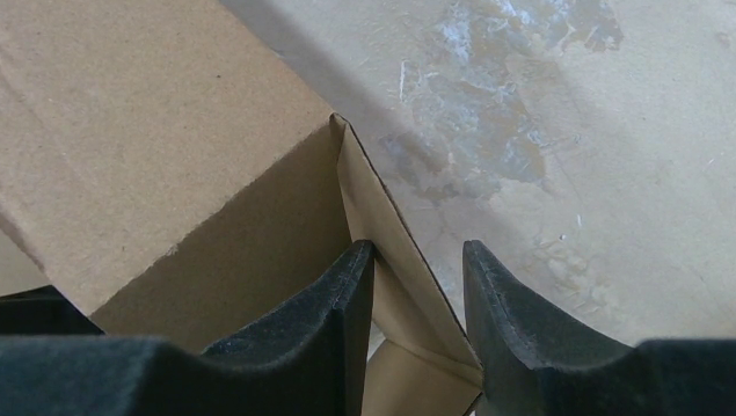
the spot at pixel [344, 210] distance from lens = 15.3 cm.
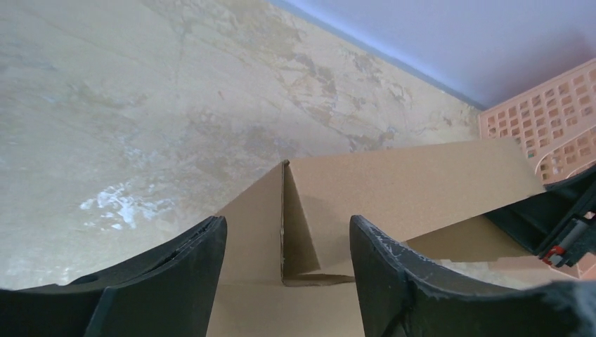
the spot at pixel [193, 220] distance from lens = 31.1 cm.
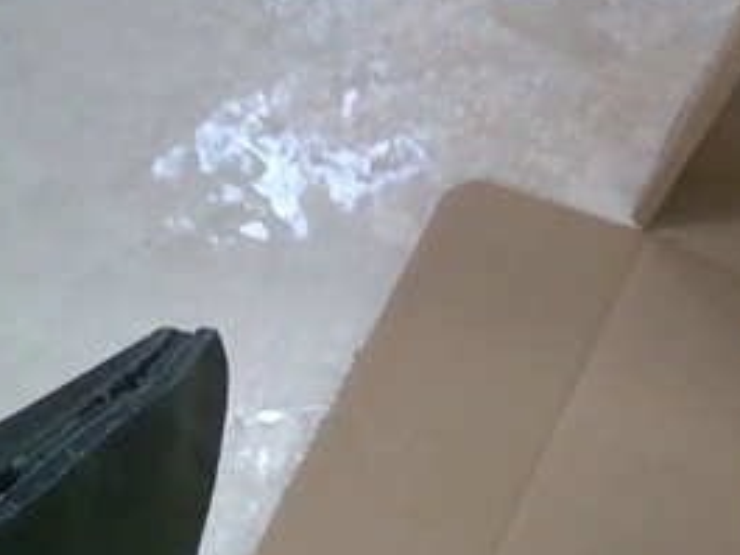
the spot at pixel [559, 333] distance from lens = 34.0 cm.
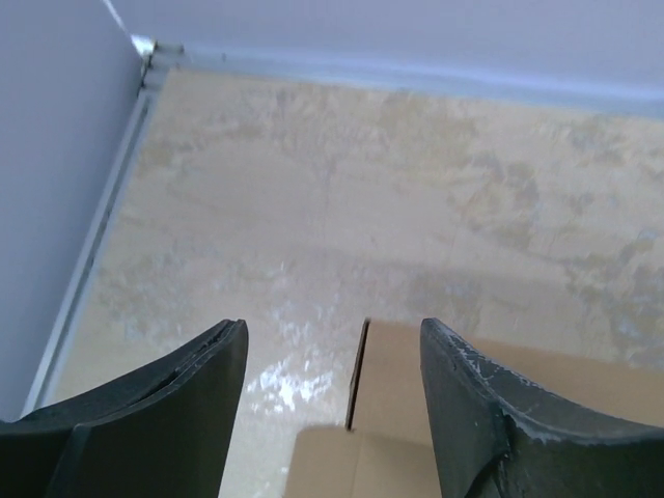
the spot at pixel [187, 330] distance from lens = 44.6 cm.
